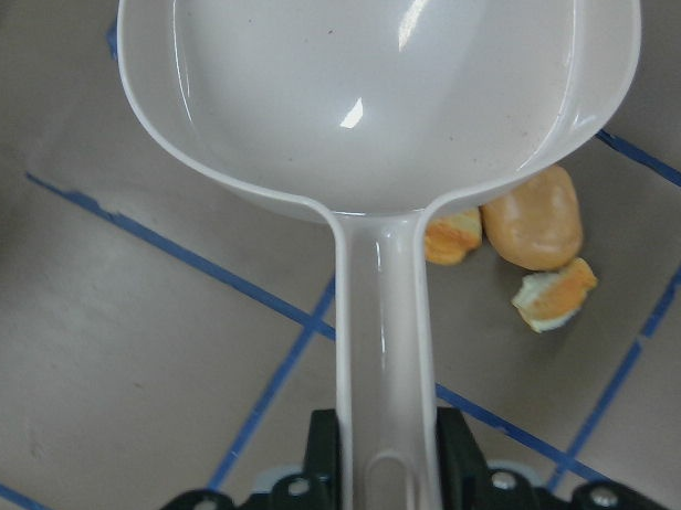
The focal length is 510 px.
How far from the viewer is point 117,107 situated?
395 millimetres

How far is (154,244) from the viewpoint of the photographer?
0.408m

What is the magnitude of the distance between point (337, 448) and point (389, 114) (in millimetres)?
164

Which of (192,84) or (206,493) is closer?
(206,493)

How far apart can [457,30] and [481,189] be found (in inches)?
4.19

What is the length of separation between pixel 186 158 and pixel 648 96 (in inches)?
15.13

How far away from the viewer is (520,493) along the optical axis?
0.108 meters

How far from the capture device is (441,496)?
0.135 metres

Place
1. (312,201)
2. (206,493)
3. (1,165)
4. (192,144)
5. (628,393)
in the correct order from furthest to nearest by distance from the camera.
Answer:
(628,393)
(1,165)
(192,144)
(312,201)
(206,493)

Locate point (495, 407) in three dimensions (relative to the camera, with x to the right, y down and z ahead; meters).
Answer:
(0.132, 0.130, 0.435)

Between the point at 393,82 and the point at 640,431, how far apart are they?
388 millimetres

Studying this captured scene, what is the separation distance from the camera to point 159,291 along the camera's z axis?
0.413m

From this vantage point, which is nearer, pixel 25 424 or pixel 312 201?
pixel 312 201

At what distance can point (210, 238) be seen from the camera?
409mm

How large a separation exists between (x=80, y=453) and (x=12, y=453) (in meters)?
0.055

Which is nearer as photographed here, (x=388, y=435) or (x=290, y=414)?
(x=388, y=435)

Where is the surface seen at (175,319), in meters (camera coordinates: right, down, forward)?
(-0.133, 0.052, 0.416)

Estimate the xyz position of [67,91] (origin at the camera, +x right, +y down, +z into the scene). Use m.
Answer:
(-0.206, -0.124, 0.391)

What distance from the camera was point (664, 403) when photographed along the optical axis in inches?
17.37

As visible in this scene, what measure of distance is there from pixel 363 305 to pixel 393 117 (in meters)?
0.115

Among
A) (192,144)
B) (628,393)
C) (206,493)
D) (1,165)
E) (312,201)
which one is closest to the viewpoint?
(206,493)

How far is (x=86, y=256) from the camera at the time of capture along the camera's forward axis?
1.334 ft

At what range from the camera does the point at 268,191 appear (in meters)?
0.187
